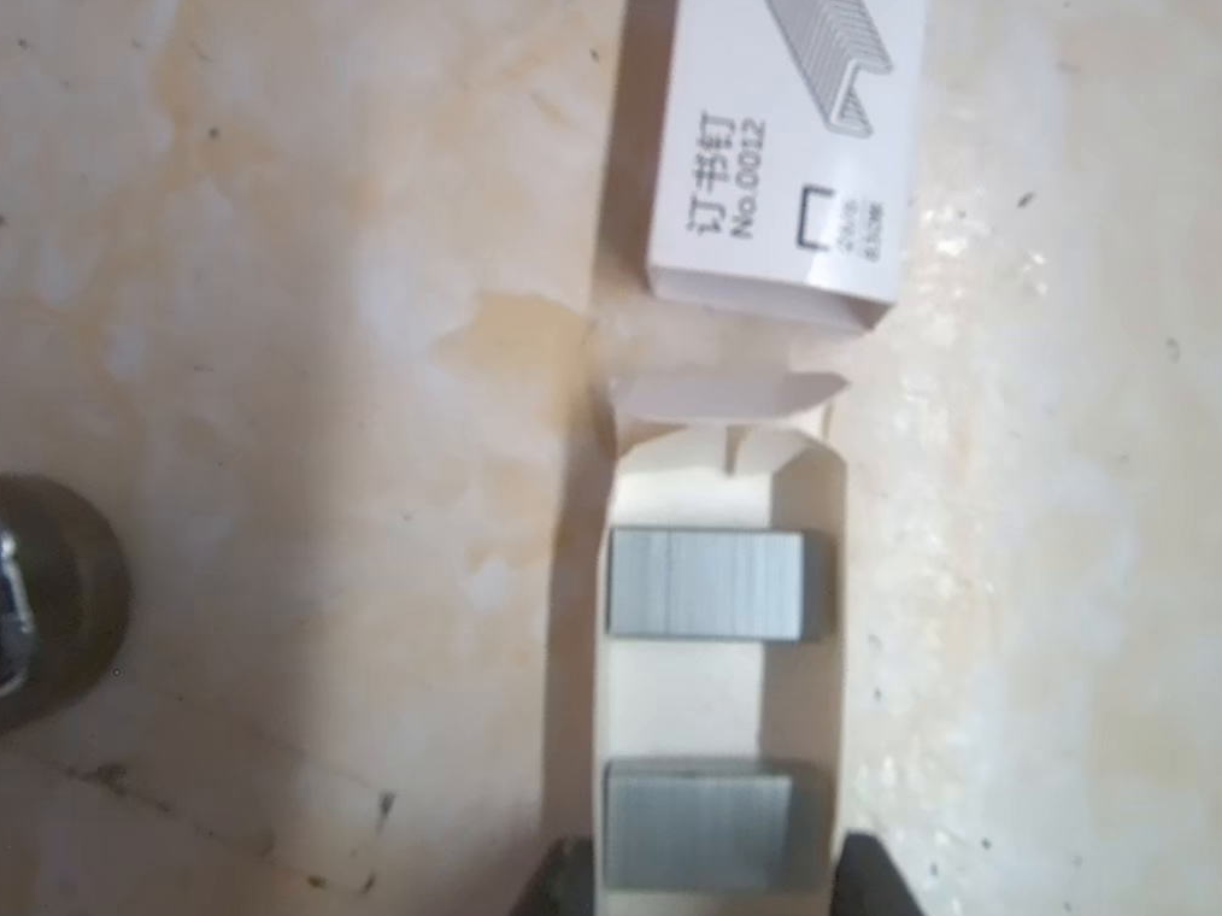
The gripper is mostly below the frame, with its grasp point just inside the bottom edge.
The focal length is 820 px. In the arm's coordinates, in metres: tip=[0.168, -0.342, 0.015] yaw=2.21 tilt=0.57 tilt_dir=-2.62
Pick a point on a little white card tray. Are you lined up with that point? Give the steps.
Little white card tray: pixel (805, 710)
Where the gripper would land: (706, 893)
Gap right in the picture ≈ 0.011 m
Gap up in the picture ≈ 0.019 m
Picture right, in the arm's axes = (cos(yaw), sin(yaw)) = (cos(2.21), sin(2.21)) = (-0.597, 0.803)
Picture up, in the arm's axes = (-sin(yaw), cos(yaw)) = (-0.803, -0.597)
Move = gap right × picture right + gap up × picture up = 0.011 × (-0.597, 0.803) + 0.019 × (-0.803, -0.597) = (-0.022, -0.003) m
Goal = tip + move = (0.168, -0.342) + (-0.022, -0.003) = (0.146, -0.345) m
Length of the move = √((-0.022)² + (-0.003)²) = 0.022 m
Lined up (within 0.02 m)? 0.022 ≥ 0.02, so no
